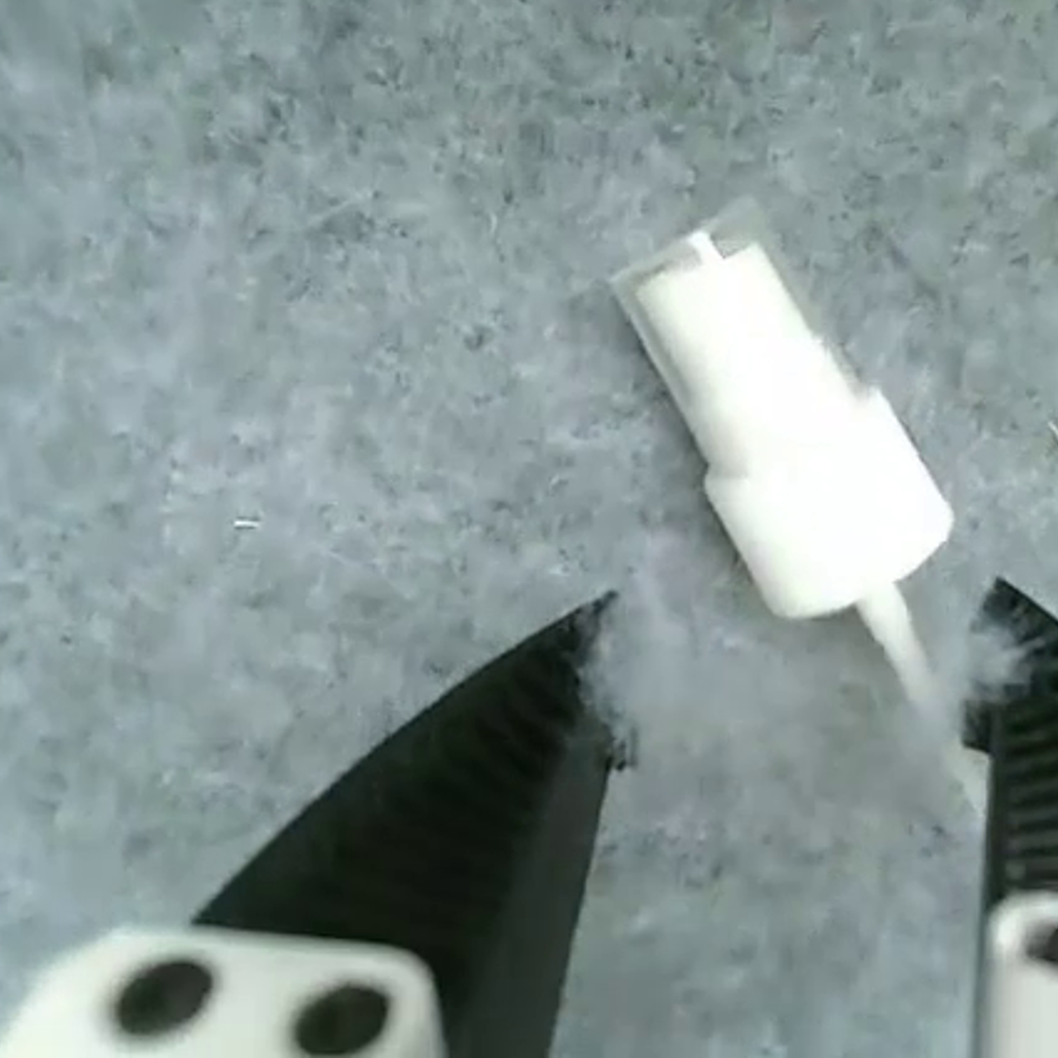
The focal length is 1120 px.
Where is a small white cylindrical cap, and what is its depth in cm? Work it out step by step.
Location: (825, 497)
Opposite edges: (680, 241), (878, 592)
Apparent span = sqrt((878 - 680)^2 + (592 - 241)^2) = 403 px
True span: about 4.4 cm
Depth = focal length * true span / apparent span = 1120 * 4.4 / 403 = 12.2 cm
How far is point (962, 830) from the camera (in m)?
0.144
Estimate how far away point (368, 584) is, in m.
0.132
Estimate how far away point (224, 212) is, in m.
0.121
